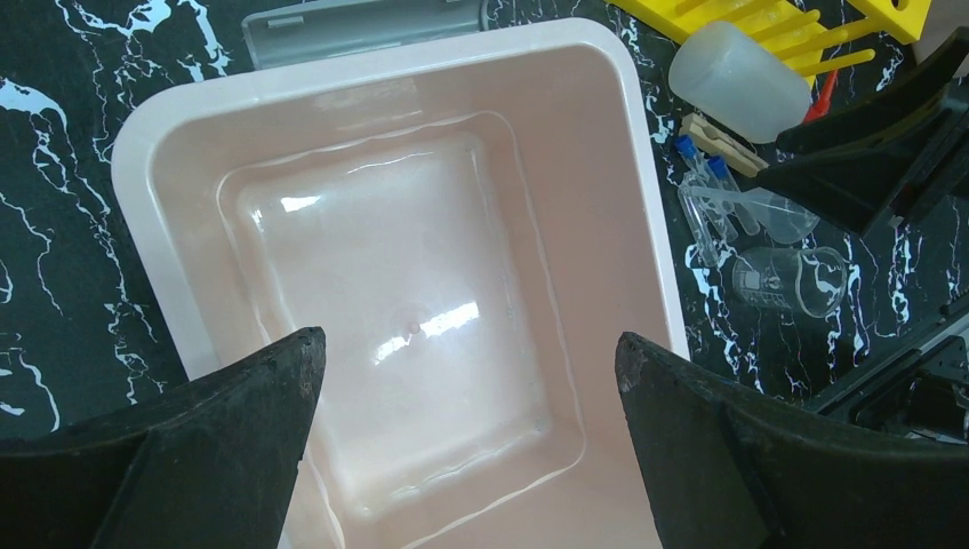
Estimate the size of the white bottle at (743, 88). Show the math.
Real span ≈ 11.4 cm
Edge pixels: (683, 43), (793, 126)
Span in the image = sqrt((793 - 683)^2 + (126 - 43)^2) = 138 px
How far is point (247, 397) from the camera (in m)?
0.099
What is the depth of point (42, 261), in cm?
27.0
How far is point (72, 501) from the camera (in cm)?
5.7
